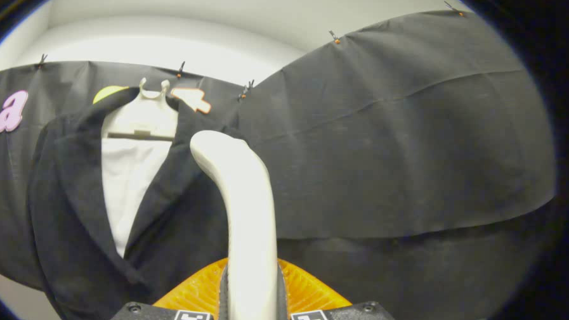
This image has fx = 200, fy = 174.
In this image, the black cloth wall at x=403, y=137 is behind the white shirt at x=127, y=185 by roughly 20.3cm.
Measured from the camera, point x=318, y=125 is 64.2cm away.
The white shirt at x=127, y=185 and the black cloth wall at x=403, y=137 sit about 55.4cm from each other.
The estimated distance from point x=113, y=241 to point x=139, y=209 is 6.5cm.
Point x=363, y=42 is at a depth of 52.1cm.
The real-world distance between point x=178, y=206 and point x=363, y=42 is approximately 72.1cm.
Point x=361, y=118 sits 52.3cm from the camera.
